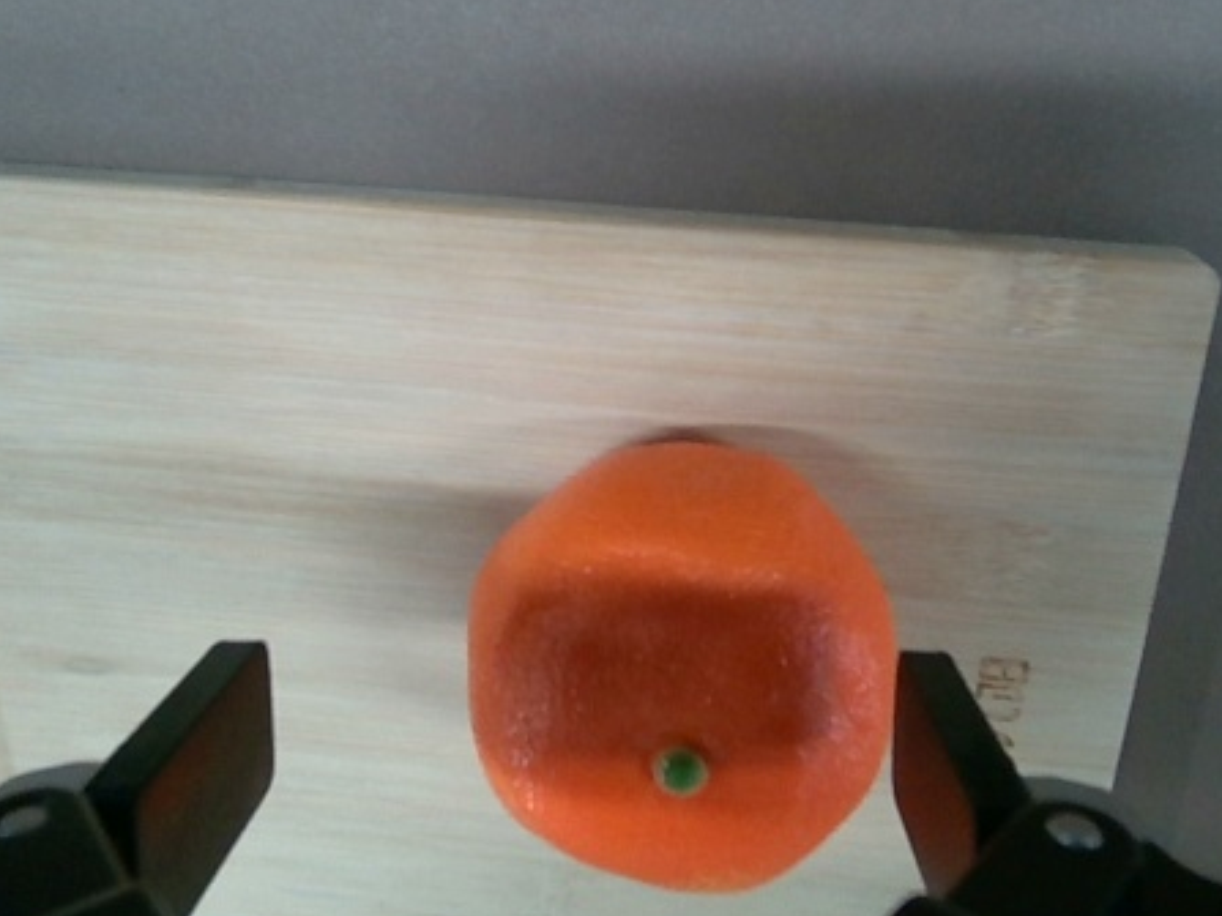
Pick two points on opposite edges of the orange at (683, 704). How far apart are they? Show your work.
Real size ≈ 7.4 cm
Edges: (683, 441), (683, 890)
Apparent size = 890 − 441 = 449 px
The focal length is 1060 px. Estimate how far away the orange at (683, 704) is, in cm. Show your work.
Distance = focal length × real size ÷ apparent size = 1060 × 7.4 ÷ 449 = 17.5 cm
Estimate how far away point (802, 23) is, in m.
0.20
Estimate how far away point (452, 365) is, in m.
0.21
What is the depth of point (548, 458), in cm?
21.1
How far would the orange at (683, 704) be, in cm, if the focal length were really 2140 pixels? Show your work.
Distance = focal length × real size ÷ apparent size = 2140 × 7.4 ÷ 449 = 35.3 cm
